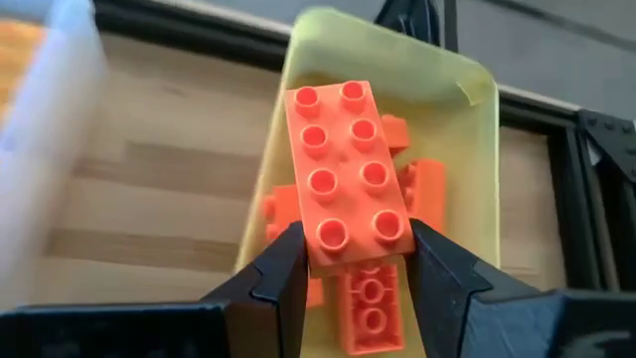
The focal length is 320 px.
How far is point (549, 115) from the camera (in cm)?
27.3
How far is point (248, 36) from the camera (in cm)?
22.1
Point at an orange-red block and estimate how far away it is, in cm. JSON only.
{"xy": [422, 175], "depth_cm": 19.9}
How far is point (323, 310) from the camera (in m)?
0.20
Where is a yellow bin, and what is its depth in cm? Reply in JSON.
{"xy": [433, 86], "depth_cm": 21.9}
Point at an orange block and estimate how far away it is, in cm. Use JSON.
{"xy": [354, 215], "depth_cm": 9.4}
